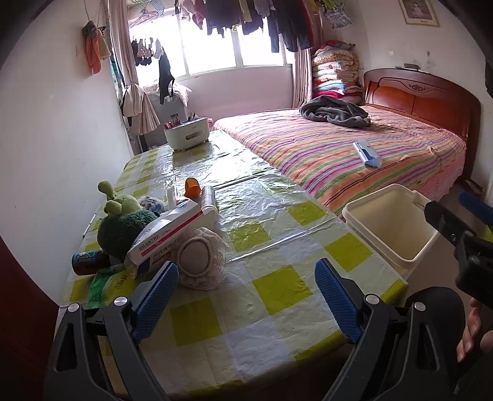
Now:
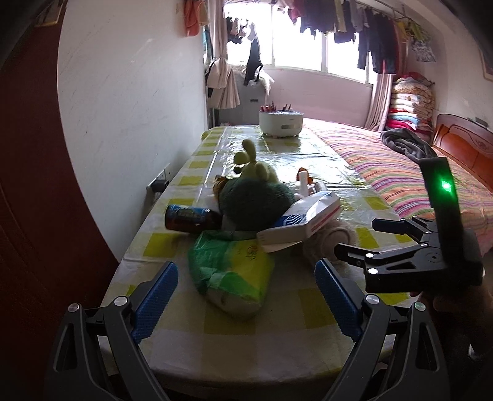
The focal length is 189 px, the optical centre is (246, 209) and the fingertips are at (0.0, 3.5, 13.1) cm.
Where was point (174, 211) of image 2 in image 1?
[76, 259]
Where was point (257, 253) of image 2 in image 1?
[124, 282]
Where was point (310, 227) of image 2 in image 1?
[138, 252]
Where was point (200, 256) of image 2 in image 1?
[90, 294]
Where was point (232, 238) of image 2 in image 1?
[114, 271]
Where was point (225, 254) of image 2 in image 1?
[103, 287]
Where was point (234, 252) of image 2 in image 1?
[109, 285]
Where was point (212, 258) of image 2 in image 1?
[95, 293]
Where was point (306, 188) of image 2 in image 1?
[174, 203]
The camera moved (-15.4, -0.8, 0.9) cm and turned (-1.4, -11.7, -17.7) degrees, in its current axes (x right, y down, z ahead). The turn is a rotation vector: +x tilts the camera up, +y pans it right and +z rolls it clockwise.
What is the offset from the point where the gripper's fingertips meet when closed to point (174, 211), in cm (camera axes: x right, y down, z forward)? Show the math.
In image 1: (76, 259)
Lens distortion: too large to triangulate
Depth ≈ 27.7 cm
Right of the camera ≈ -11.1 cm
Down from the camera ≈ 0.4 cm
From the fingertips = (right, down, depth) − fingertips = (-11.1, 0.4, 27.7) − (0.0, 3.5, 13.1) = (-11.1, -3.1, 14.6) cm
Between the fingers? no
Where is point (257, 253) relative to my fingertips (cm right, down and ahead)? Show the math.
In image 1: (124, 282)
Lens distortion: too large to triangulate
Depth ≈ 22.3 cm
Right of the camera = (x − centre x) × depth ÷ focal length = (257 − 246) × 22.3 ÷ 189 = 1.3 cm
Down from the camera = (y − centre y) × depth ÷ focal length = (253 − 209) × 22.3 ÷ 189 = 5.2 cm
From the fingertips = (right, down, depth) − fingertips = (1.3, 5.2, 22.3) − (0.0, 3.5, 13.1) = (1.3, 1.7, 9.2) cm
Between the fingers? no
